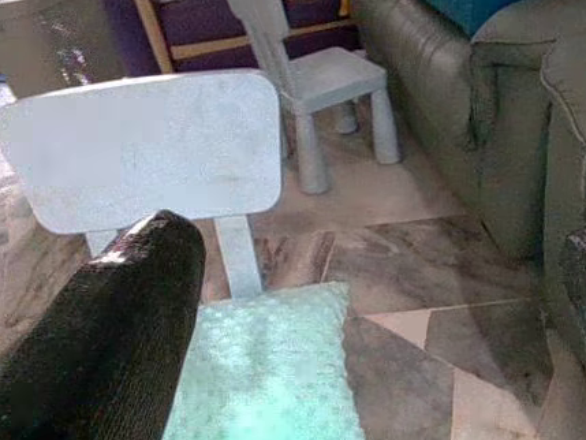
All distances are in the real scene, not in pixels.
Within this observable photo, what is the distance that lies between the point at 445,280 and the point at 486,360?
0.221 meters

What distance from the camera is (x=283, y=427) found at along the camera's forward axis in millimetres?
579

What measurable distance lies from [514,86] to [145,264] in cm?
93.8

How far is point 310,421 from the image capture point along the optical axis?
0.581 meters

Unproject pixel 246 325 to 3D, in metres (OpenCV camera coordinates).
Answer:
(-0.055, 0.130, 0.687)

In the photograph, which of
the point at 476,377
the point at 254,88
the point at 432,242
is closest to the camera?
the point at 254,88

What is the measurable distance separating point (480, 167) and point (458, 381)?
1.448 feet

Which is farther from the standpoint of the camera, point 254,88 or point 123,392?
point 254,88

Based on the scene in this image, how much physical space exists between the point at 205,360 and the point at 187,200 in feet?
0.673

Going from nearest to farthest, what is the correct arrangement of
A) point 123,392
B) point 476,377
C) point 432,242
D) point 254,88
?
point 123,392
point 254,88
point 476,377
point 432,242

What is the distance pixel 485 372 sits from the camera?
3.245ft

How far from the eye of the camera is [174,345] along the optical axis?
82 mm

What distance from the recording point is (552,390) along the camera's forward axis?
0.938m

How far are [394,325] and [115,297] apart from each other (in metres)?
1.086

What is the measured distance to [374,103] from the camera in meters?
1.486

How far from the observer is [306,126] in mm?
1433

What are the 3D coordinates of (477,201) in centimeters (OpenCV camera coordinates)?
(41.4, -4.1, 120.3)

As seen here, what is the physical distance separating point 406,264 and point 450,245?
0.397 ft

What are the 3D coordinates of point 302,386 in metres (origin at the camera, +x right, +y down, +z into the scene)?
(0.012, 0.180, 0.606)

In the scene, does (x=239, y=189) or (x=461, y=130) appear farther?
(x=461, y=130)

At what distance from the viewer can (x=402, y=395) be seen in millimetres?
985

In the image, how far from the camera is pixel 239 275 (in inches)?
30.61

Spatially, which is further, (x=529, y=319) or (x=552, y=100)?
(x=529, y=319)
